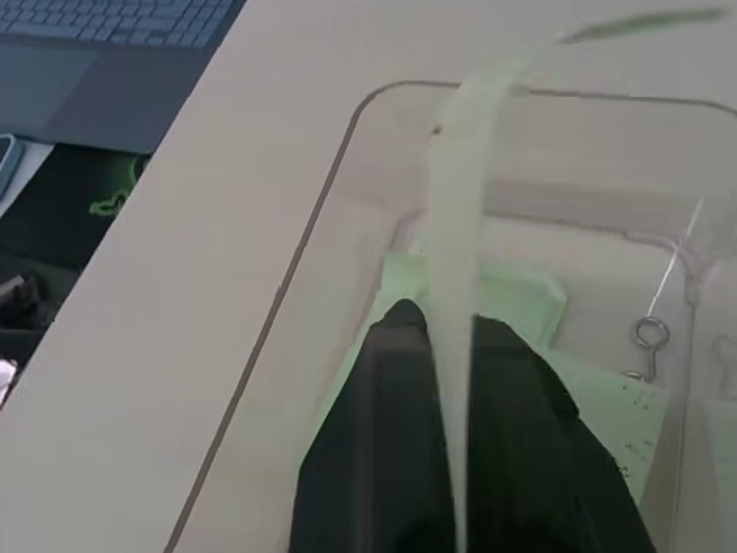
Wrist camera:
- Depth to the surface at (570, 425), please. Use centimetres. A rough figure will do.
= 7
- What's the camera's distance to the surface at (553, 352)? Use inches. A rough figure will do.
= 8
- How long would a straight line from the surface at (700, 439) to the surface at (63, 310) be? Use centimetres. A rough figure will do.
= 23
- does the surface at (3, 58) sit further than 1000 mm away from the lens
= no
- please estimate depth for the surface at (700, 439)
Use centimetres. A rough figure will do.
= 17
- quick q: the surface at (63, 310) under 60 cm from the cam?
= yes
